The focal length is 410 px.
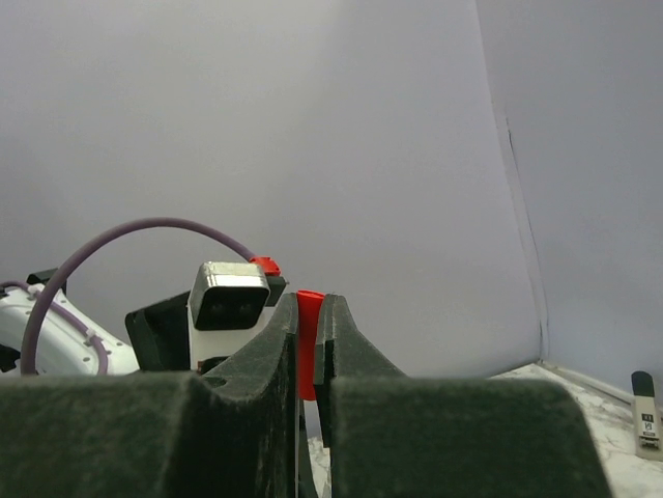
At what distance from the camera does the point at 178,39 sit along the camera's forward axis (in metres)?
0.676

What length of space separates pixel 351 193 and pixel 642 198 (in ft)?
1.519

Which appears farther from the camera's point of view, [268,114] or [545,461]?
[268,114]

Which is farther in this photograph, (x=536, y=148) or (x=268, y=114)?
(x=536, y=148)

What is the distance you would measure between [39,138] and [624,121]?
0.904 metres

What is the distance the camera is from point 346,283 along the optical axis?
0.787 meters

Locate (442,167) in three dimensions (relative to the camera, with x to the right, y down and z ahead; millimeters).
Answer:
(220, -167, 818)

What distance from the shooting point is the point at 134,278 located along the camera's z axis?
69.2 cm

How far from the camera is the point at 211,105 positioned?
27.49 inches

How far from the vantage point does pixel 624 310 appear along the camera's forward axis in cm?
68.1

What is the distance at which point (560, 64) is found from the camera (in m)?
0.693

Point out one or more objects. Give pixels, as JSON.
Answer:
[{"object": "red cap", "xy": [308, 348]}]

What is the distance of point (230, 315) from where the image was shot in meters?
0.260

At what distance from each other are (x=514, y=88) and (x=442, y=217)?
29.5 centimetres

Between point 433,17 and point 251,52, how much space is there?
0.365 metres

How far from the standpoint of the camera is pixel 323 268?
0.773 metres

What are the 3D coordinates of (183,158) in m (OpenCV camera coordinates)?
(-0.255, -0.158, 0.694)

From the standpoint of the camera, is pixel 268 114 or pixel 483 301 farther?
pixel 483 301
